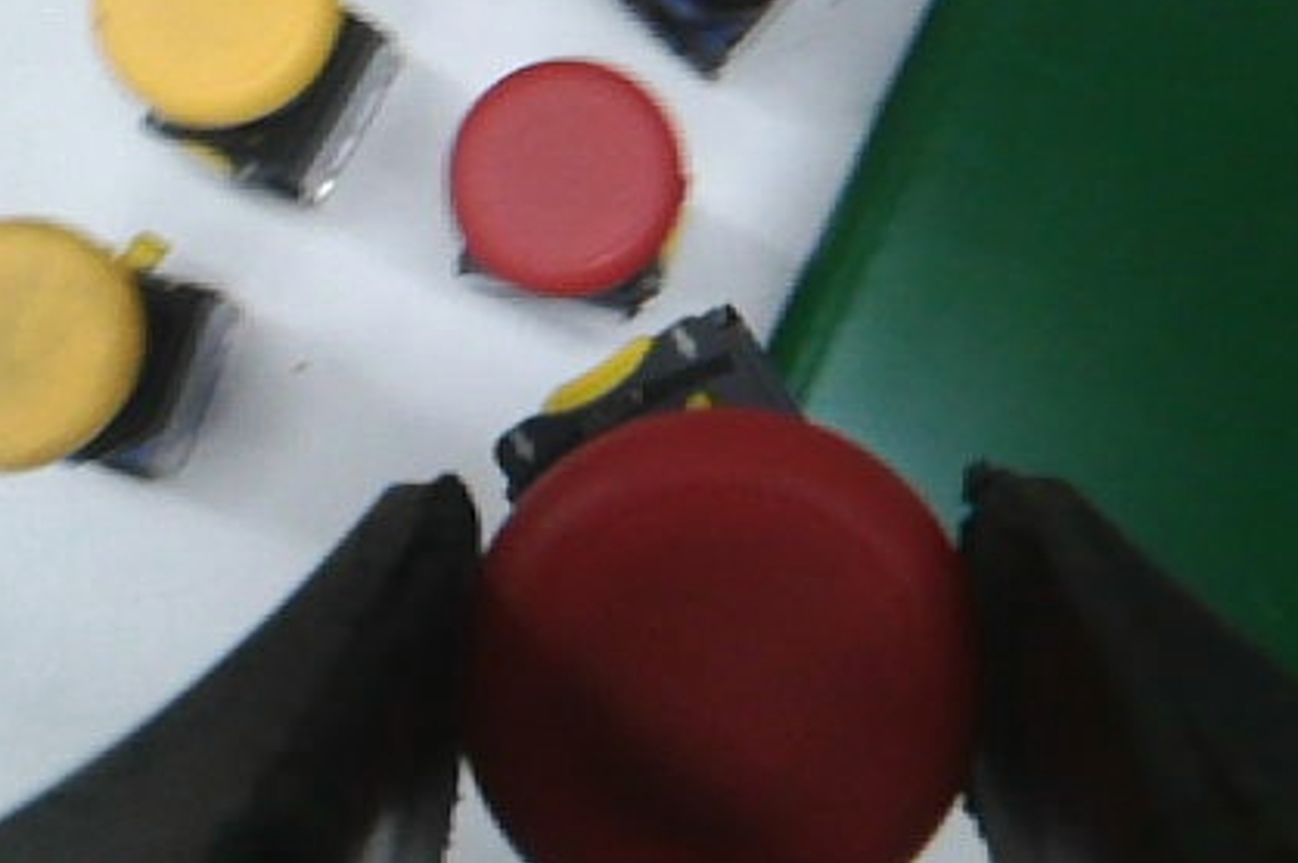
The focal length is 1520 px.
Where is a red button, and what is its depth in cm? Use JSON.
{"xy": [721, 684], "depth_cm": 11.1}
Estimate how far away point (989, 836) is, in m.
0.118
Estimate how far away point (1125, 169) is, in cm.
25.5
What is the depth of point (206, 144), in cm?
27.3
